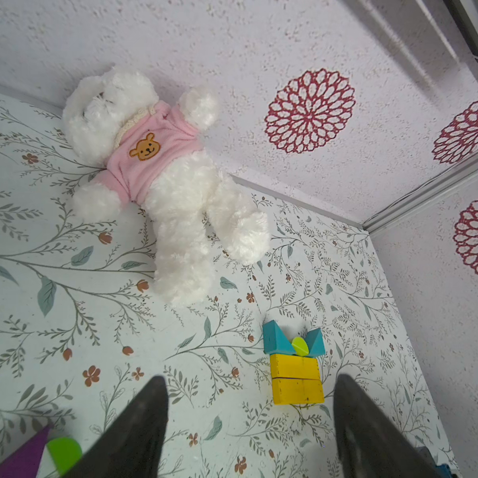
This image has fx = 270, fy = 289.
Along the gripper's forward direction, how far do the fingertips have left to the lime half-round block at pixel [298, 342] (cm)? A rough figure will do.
Around 24 cm to go.
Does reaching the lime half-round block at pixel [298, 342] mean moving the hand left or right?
The lime half-round block at pixel [298, 342]? right.
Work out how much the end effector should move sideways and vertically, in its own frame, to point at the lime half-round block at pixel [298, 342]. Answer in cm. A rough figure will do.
Go 7 cm to the right and 24 cm down.
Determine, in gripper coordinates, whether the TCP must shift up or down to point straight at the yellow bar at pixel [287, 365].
To aim directly at the yellow bar at pixel [287, 365], the end effector must shift, in its own frame, down.
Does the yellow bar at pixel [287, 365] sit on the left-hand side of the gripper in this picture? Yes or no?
no
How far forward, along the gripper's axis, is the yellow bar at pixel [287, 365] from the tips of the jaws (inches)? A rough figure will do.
About 8 in.
